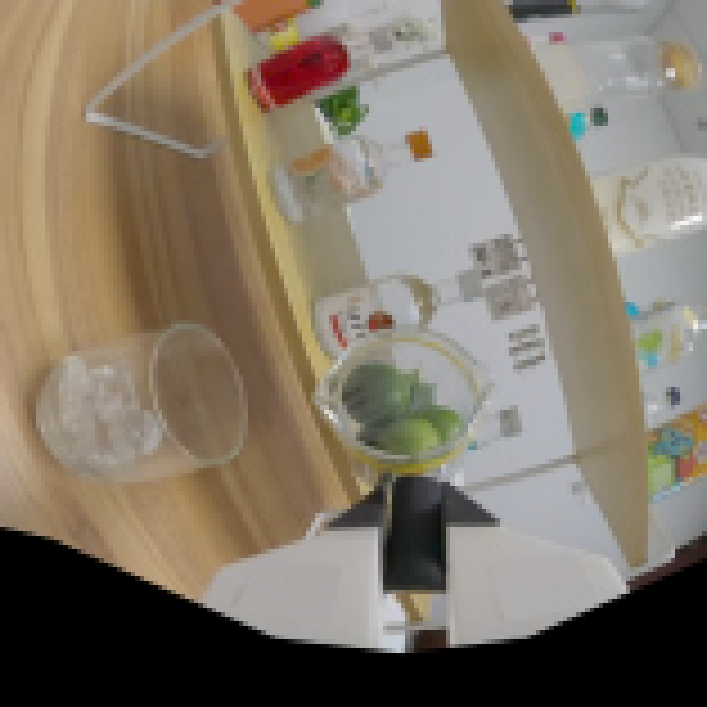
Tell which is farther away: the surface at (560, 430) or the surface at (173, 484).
the surface at (560, 430)
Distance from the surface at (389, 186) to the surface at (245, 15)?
roughly 1460 mm
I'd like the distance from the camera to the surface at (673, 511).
roughly 1897 mm
